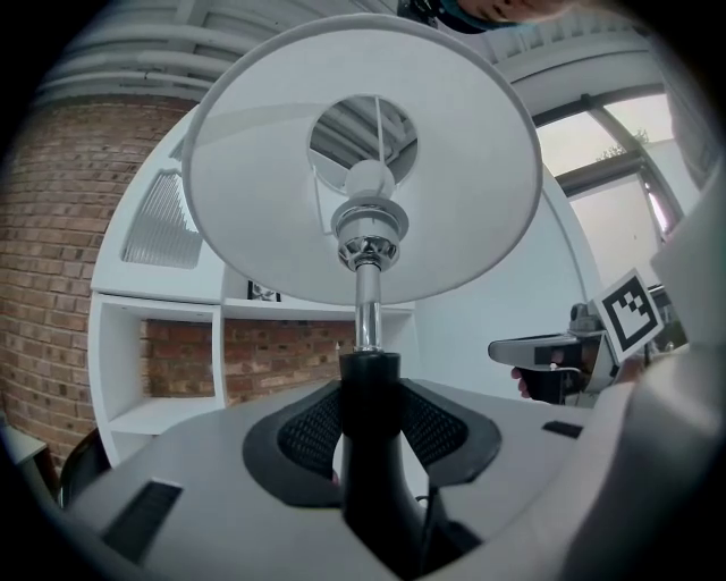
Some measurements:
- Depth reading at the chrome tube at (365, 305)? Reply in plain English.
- The camera depth at the chrome tube at (365, 305) is 10.4 centimetres.
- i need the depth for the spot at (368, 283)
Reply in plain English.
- By my estimate, the spot at (368, 283) is 10.7 centimetres from the camera.
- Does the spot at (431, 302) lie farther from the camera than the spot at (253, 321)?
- Yes.
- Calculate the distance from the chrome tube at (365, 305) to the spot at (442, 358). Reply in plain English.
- The direct distance between the chrome tube at (365, 305) and the spot at (442, 358) works out to 100.9 centimetres.
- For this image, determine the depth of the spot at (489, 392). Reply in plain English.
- The spot at (489, 392) is at a depth of 70.2 centimetres.
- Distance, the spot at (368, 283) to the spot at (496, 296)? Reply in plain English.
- From the spot at (368, 283) to the spot at (496, 296) it is 91.7 centimetres.
